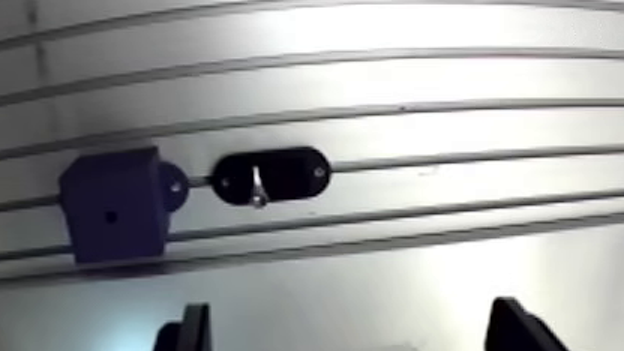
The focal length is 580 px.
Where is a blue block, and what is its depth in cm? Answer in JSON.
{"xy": [116, 209], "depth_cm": 44.6}
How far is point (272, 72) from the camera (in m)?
0.476
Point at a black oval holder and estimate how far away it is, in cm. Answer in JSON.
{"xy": [272, 176], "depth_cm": 49.7}
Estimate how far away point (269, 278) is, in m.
0.539
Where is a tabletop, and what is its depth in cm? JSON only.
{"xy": [368, 53], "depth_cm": 47.8}
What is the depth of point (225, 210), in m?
0.522
